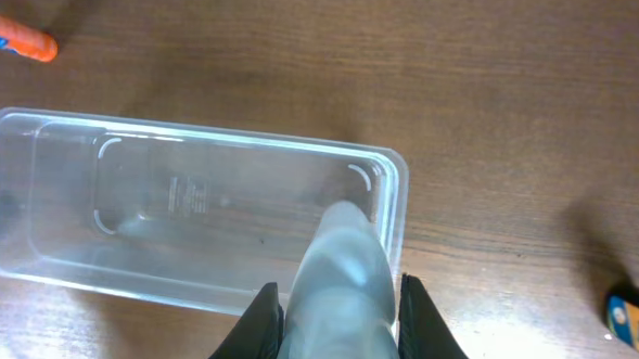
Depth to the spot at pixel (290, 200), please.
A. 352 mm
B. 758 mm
A

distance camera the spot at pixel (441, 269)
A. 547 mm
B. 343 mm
B

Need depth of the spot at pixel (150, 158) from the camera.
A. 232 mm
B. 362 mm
B

